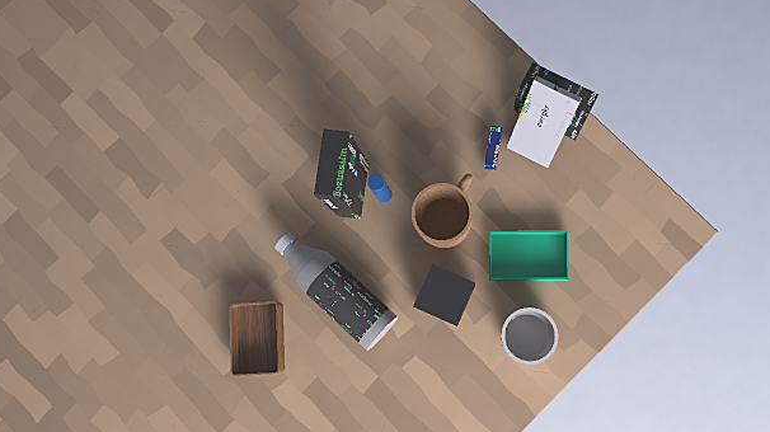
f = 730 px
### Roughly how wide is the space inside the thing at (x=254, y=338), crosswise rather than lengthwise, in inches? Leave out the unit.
2.5

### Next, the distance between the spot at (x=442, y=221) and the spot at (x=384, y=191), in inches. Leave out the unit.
4.1

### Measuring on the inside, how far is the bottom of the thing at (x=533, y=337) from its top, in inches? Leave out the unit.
2.0

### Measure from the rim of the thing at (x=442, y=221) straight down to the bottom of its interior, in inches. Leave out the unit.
2.8

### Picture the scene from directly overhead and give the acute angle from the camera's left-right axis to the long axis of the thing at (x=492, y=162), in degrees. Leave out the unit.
80

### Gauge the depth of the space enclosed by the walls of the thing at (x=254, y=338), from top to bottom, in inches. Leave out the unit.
1.1

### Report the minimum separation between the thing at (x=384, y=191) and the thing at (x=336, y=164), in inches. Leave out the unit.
0.7

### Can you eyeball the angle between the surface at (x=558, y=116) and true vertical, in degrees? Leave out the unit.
31

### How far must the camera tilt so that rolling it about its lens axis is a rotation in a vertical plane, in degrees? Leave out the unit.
78

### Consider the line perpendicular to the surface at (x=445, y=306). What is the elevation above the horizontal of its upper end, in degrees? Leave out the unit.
90

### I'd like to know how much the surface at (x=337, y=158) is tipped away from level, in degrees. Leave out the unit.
1

